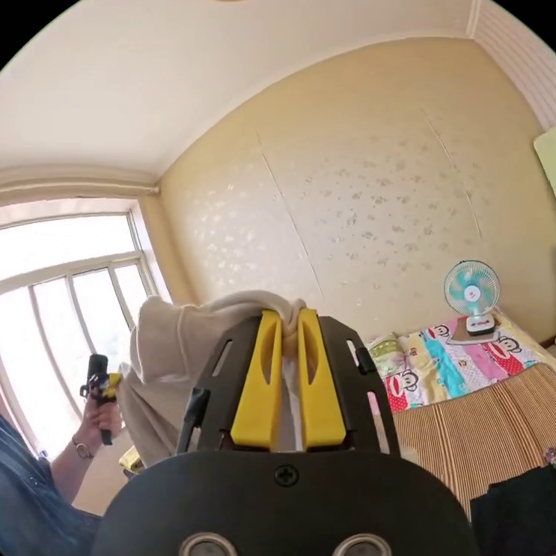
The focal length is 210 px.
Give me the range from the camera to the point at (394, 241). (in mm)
Approximately 1407mm.
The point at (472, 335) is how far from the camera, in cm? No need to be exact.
It's 97cm away.
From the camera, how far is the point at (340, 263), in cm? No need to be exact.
It's about 159cm away.
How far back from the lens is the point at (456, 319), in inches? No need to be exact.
It's roughly 48in from the lens.
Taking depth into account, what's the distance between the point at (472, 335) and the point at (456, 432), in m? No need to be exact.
0.80m or so.
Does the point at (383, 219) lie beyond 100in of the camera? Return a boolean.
false
